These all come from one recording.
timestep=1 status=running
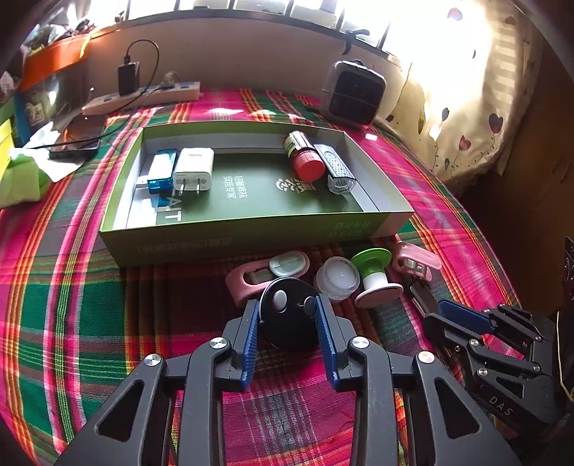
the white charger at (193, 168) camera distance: 16.1cm
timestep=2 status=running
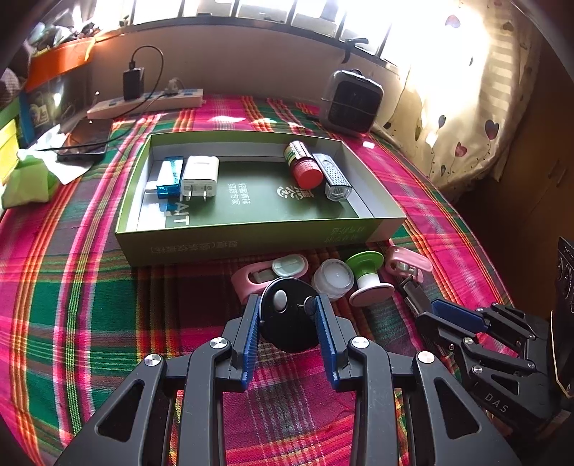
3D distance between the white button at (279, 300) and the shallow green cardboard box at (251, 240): 5.3cm
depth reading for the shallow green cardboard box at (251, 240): 14.7cm
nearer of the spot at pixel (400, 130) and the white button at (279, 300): the white button at (279, 300)
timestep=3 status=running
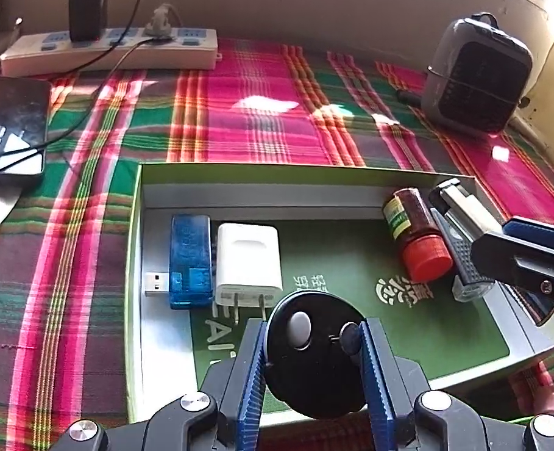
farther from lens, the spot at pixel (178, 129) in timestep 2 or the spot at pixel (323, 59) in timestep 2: the spot at pixel (323, 59) in timestep 2
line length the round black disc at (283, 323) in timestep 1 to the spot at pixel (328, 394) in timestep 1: 5.3cm
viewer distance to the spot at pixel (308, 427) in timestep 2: 9.5cm
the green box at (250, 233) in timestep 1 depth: 13.2cm
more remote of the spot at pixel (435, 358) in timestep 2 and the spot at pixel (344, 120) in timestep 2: the spot at pixel (344, 120) in timestep 2
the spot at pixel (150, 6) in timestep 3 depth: 44.8cm
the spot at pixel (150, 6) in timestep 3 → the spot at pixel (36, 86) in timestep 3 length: 24.4cm
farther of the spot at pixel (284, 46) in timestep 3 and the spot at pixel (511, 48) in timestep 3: the spot at pixel (284, 46) in timestep 3
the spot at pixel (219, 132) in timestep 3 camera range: 29.3cm
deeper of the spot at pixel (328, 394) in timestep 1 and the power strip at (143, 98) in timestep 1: the power strip at (143, 98) in timestep 1
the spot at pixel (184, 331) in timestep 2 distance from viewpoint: 11.6cm
